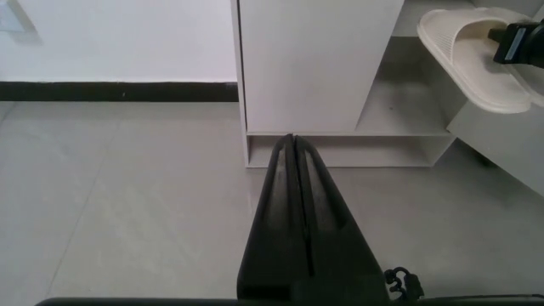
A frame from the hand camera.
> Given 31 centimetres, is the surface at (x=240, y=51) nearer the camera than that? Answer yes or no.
no
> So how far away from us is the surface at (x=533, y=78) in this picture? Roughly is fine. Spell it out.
thirty-three centimetres
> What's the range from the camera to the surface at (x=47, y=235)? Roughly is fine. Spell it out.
sixty-one centimetres
